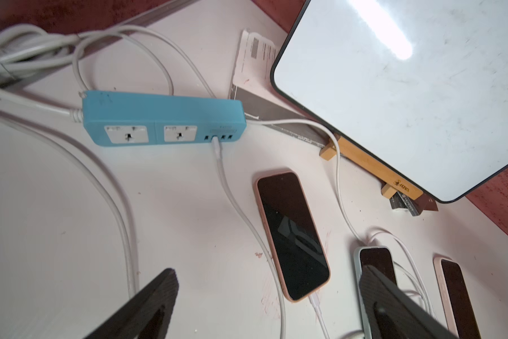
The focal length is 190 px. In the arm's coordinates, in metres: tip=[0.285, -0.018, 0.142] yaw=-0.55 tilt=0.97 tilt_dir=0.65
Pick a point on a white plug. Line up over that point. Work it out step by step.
White plug: at (315, 301)
Going straight down, the gripper lands at: (211, 265)
Error right in the picture ≈ 0.131 m
Error up in the picture ≈ -0.040 m
Picture right, in the arm's axes = (cos(yaw), sin(yaw)) = (cos(-0.55), sin(-0.55)) = (0.853, -0.523)
Picture up, in the arm's axes = (-sin(yaw), cos(yaw)) = (0.523, 0.853)
Move = error right · picture right + error up · picture up = 0.131 · (0.853, -0.523) + (-0.040) · (0.523, 0.853) = (0.091, -0.103) m
Target = tip + move = (0.285, -0.018) + (0.091, -0.103) = (0.376, -0.121) m
Distance to move = √(0.091² + (-0.103)²) = 0.137 m
Lined up to begin with (within 0.02 m)? 0.137 ≥ 0.02, so no
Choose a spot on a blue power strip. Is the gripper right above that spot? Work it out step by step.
Blue power strip: at (164, 122)
Going straight down, the gripper lands at: (211, 265)
Error right in the picture ≈ -0.070 m
Error up in the picture ≈ 0.128 m
Picture right, in the arm's axes = (cos(yaw), sin(yaw)) = (cos(-0.55), sin(-0.55)) = (0.853, -0.523)
Picture up, in the arm's axes = (-sin(yaw), cos(yaw)) = (0.523, 0.853)
Move = error right · picture right + error up · picture up = -0.070 · (0.853, -0.523) + 0.128 · (0.523, 0.853) = (0.007, 0.146) m
Target = tip + move = (0.285, -0.018) + (0.007, 0.146) = (0.292, 0.128) m
Distance to move = √(0.007² + 0.146²) = 0.146 m
Lined up (within 0.02 m)? 0.146 ≥ 0.02, so no
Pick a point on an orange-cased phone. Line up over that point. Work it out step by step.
Orange-cased phone: at (292, 235)
Going straight down, the gripper lands at: (211, 265)
Error right in the picture ≈ 0.102 m
Error up in the picture ≈ 0.033 m
Picture right, in the arm's axes = (cos(yaw), sin(yaw)) = (cos(-0.55), sin(-0.55)) = (0.853, -0.523)
Picture up, in the arm's axes = (-sin(yaw), cos(yaw)) = (0.523, 0.853)
Move = error right · picture right + error up · picture up = 0.102 · (0.853, -0.523) + 0.033 · (0.523, 0.853) = (0.104, -0.025) m
Target = tip + move = (0.285, -0.018) + (0.104, -0.025) = (0.389, -0.043) m
Distance to move = √(0.104² + (-0.025)²) = 0.107 m
Lined up to begin with (within 0.02 m)? 0.107 ≥ 0.02, so no
